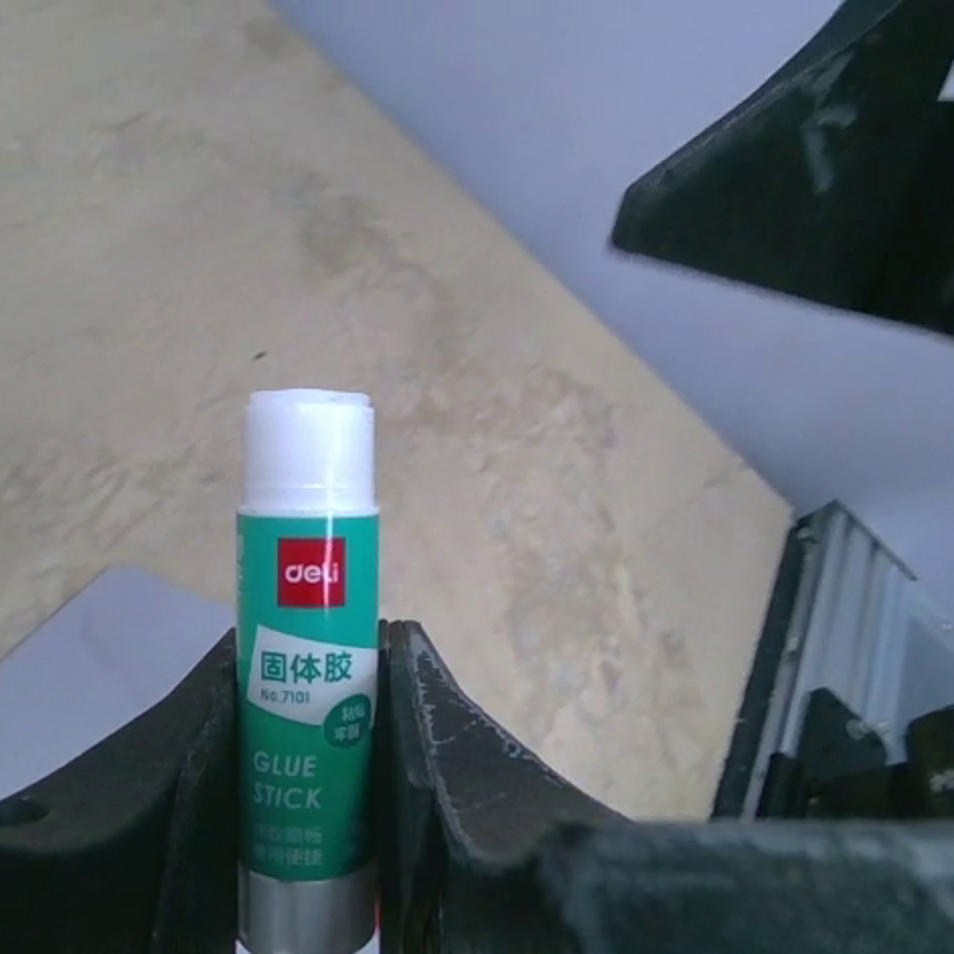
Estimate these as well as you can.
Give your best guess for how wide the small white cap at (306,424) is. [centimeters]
1.7 cm
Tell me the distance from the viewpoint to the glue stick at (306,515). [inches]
4.3 in
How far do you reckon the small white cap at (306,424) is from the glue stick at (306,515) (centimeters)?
1.1 cm
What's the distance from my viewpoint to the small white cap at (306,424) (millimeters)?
110 mm
